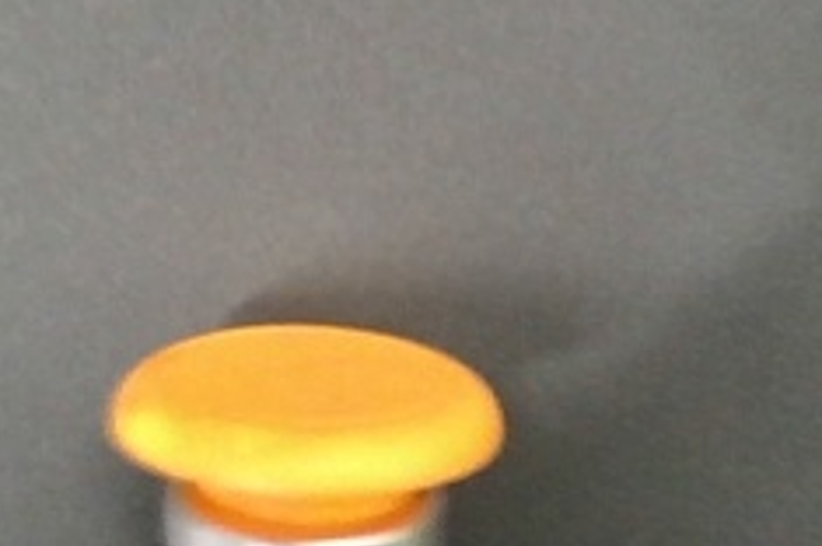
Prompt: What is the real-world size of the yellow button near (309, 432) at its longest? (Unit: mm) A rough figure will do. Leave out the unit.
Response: 39

